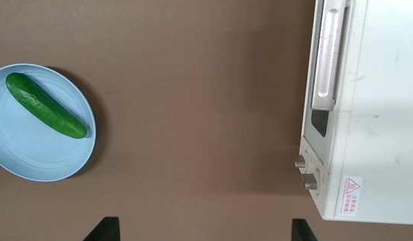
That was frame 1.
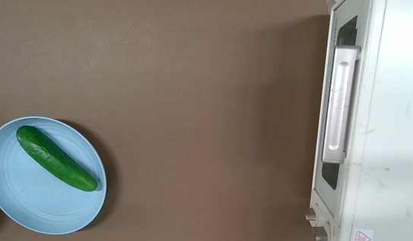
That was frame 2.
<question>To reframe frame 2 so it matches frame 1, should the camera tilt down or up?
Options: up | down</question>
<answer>down</answer>
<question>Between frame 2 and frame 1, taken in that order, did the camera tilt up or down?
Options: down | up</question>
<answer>down</answer>
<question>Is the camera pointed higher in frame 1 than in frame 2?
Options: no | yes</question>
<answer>no</answer>
